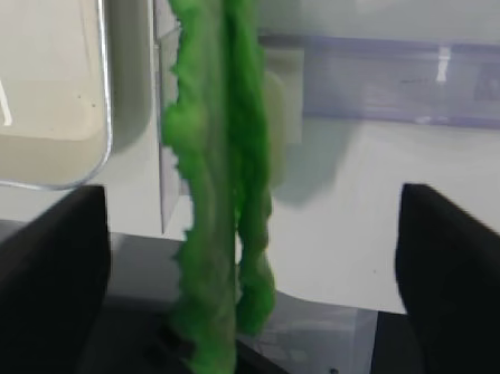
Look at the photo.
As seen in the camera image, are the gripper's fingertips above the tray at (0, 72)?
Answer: No.
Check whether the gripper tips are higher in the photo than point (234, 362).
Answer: Yes.
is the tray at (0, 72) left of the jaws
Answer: yes
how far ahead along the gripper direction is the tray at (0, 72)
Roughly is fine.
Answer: Close to 12 cm.
